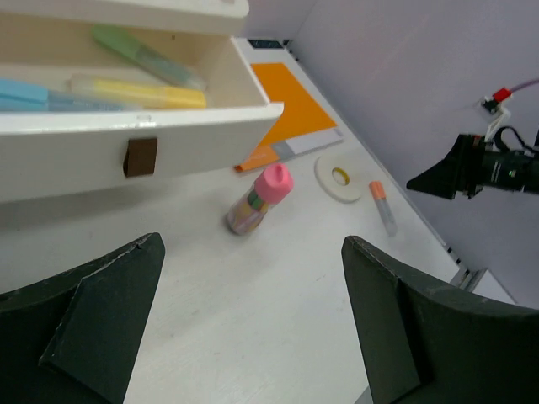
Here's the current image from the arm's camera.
If the small brown drawer handle seen at (x=139, y=162) were pushed sideways until it fit snugly against the blue-capped translucent highlighter seen at (x=19, y=96), which way would it travel in the photo, right or left? left
Which direction, left or right, must x grow across the image so that the blue-capped translucent highlighter seen at (x=19, y=96) gets a smaller x than the small brown drawer handle seen at (x=139, y=162)? right
Moving your eyes upward from the bottom of the picture, which do you hit first: the small brown drawer handle seen at (x=139, y=162) or the blue-capped translucent highlighter seen at (x=19, y=96)? the small brown drawer handle
In standard image coordinates, where y grows downward, which of the small brown drawer handle seen at (x=139, y=162) or the blue-capped translucent highlighter seen at (x=19, y=96) has the larger y value? the small brown drawer handle
